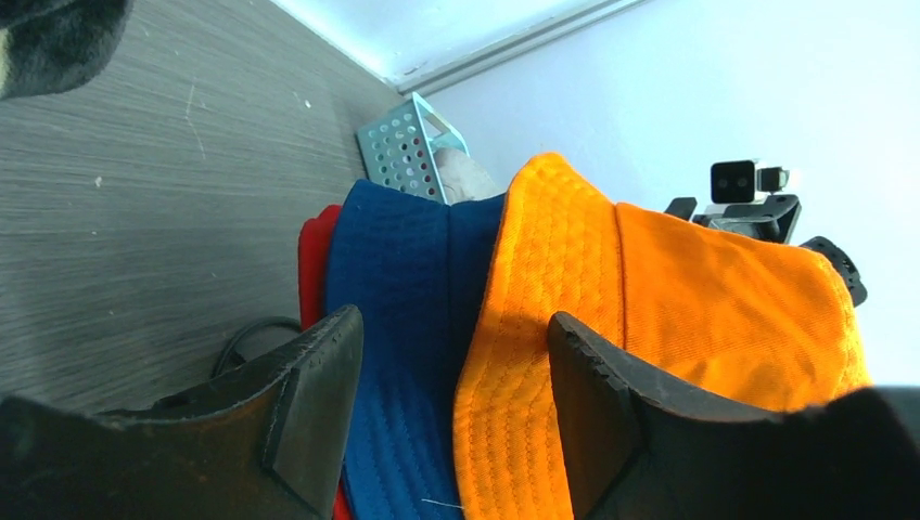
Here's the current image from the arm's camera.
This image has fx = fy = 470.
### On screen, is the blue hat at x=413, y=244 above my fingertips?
yes

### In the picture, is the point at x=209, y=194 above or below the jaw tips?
above

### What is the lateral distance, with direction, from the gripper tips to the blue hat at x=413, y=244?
1.6 centimeters left

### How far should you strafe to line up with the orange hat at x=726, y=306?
9.7 centimeters right

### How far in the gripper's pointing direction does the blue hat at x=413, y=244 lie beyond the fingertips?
4.7 centimeters

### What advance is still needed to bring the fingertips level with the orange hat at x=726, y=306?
1.2 centimeters

